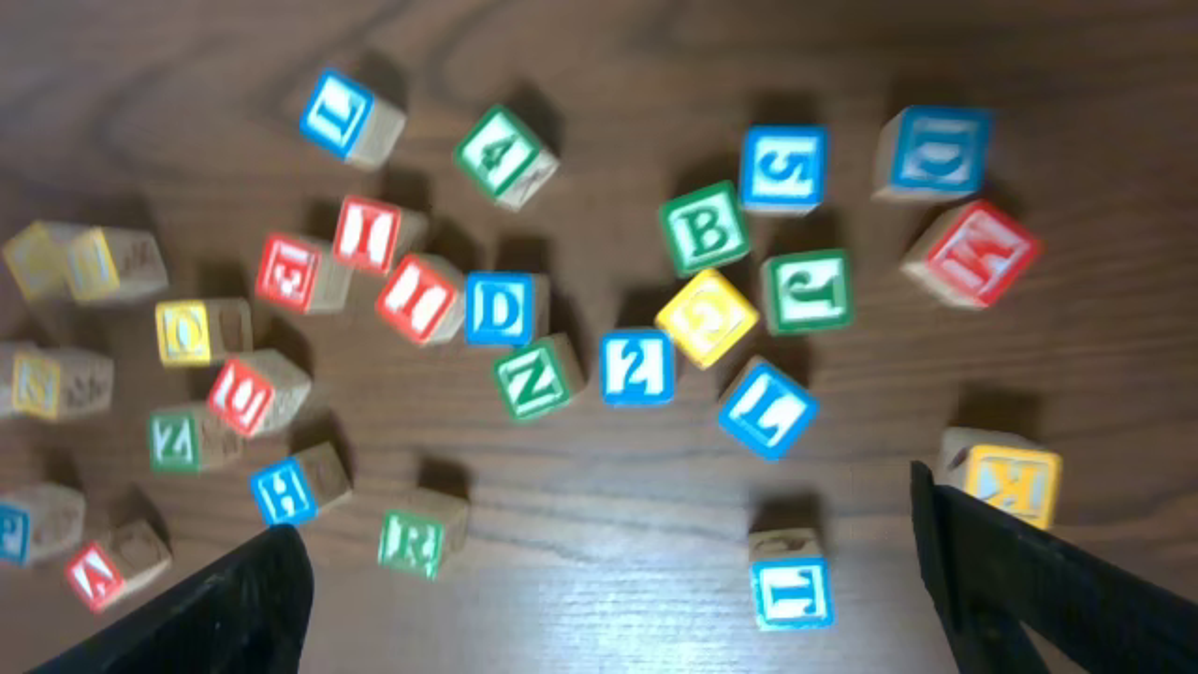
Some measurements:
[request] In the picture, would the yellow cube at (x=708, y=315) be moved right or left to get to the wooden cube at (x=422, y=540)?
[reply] left
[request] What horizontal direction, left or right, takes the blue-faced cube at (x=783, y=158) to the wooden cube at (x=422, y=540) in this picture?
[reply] left
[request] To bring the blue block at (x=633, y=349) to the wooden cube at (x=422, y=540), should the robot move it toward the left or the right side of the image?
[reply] left
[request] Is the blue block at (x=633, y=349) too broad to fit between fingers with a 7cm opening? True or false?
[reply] false
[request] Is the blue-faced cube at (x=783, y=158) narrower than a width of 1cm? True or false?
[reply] false
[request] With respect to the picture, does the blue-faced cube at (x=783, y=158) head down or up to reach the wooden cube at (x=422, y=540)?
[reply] down
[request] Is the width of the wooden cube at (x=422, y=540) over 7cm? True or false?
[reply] false
